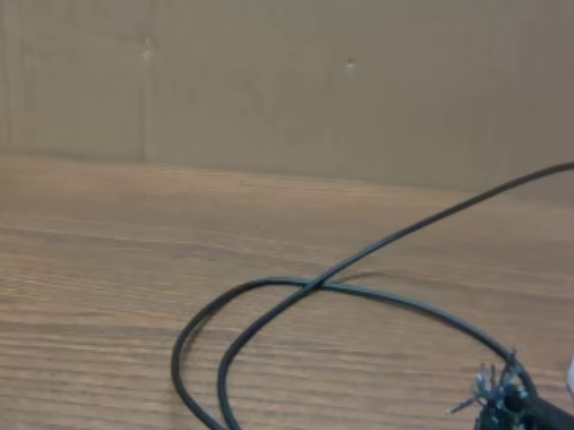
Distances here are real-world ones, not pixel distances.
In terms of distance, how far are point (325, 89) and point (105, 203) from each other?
0.23 m

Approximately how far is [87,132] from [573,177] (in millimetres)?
467

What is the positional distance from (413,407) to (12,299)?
0.27 meters

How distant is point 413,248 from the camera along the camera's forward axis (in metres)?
0.54

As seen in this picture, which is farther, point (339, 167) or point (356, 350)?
point (339, 167)

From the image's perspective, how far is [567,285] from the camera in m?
0.51

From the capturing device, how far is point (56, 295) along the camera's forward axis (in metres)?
0.43

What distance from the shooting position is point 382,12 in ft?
1.90

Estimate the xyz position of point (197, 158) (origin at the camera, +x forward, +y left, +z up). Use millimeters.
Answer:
(646, 92, 58)

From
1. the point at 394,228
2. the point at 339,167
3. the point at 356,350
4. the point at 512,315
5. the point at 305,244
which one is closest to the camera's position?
the point at 356,350

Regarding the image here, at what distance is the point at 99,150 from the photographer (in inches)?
25.54

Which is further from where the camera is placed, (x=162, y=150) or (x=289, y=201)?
(x=162, y=150)

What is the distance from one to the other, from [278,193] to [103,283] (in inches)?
8.25

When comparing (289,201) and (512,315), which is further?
(289,201)

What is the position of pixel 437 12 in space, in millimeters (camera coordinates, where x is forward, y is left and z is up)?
(578, -128, 177)

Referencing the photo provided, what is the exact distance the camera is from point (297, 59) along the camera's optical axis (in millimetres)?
600

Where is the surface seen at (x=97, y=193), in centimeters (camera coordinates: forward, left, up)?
(57.5, 17.6, 2.0)

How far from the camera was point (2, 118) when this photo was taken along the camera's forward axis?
25.16 inches

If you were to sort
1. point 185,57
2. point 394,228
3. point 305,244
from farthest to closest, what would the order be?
1. point 185,57
2. point 394,228
3. point 305,244

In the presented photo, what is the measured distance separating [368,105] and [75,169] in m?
0.29

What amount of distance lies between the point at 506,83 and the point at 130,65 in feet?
1.13

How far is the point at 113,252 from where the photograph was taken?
1.606ft

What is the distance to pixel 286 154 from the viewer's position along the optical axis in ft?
2.10
